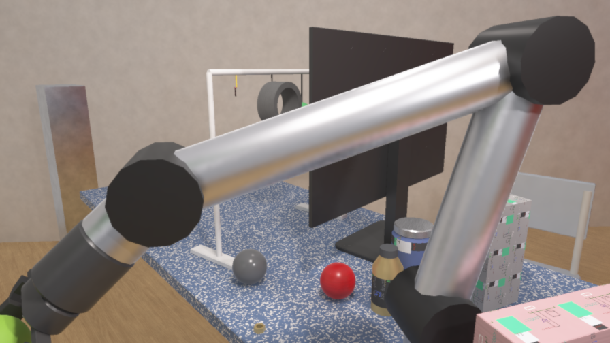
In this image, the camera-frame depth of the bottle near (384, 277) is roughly 66.1 cm.
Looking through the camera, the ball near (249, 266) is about 74.6 cm away.
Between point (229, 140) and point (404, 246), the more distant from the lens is point (404, 246).
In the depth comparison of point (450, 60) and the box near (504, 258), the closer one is point (450, 60).
